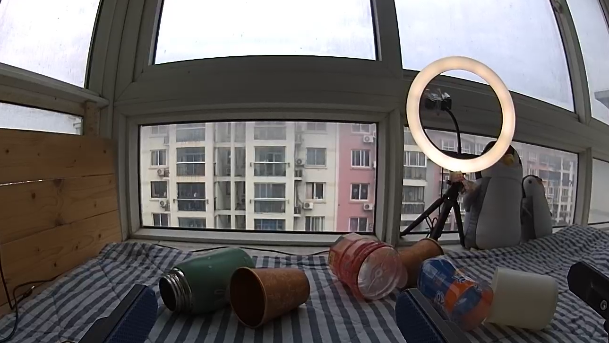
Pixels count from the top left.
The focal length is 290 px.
Question: If the green flask and the brown cup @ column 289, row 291 swapped places, would the green flask end up farther left in the picture?
Answer: no

Question: Which direction should the green flask be nudged, left or right, to bring it sideways toward the brown cup in the picture?
Answer: right

